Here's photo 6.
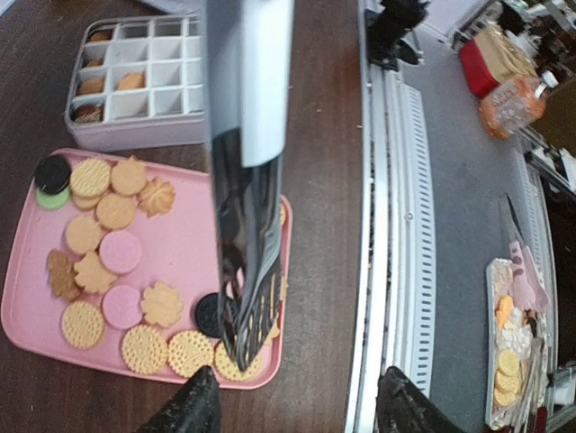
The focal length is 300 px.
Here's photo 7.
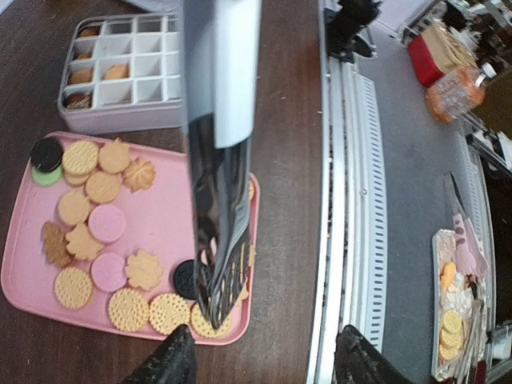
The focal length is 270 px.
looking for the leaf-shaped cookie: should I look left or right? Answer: Left
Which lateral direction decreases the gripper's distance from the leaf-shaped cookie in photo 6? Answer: Left
